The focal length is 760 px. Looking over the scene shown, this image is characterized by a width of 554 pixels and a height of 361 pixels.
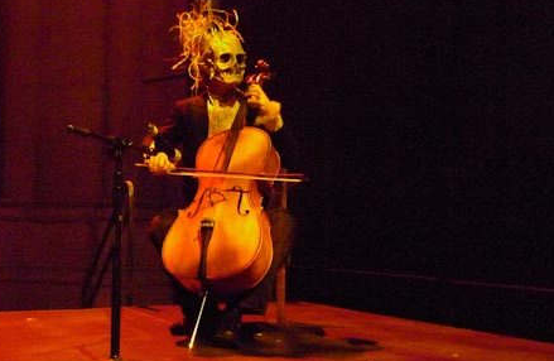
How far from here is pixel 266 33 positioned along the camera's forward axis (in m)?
5.81

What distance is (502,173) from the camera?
151 inches

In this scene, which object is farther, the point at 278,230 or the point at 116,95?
the point at 116,95

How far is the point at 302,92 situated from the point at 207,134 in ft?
6.93

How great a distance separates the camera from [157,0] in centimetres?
579

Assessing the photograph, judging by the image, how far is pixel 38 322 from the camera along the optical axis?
4.03m

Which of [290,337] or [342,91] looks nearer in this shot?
[290,337]

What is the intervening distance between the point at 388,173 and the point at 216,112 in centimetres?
151

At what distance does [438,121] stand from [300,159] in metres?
1.43

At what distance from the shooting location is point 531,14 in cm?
363

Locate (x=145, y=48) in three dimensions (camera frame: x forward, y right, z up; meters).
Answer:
(5.72, -0.99, 0.99)

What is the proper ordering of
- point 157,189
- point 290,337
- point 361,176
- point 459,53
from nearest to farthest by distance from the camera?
1. point 290,337
2. point 459,53
3. point 361,176
4. point 157,189

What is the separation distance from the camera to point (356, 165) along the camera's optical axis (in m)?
4.87

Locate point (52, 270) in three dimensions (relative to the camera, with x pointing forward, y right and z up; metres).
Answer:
(5.43, -1.61, -0.65)

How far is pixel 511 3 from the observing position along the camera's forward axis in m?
3.75

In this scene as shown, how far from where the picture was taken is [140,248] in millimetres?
5642

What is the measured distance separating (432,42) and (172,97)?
228cm

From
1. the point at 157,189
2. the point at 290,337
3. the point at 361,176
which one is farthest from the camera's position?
the point at 157,189

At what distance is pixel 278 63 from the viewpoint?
18.6ft

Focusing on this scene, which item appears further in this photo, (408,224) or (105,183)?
(105,183)

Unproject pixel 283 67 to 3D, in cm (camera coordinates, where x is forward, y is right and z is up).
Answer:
(563, 5, 84)

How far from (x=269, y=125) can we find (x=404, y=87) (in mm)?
1451

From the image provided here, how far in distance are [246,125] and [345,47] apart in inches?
73.3
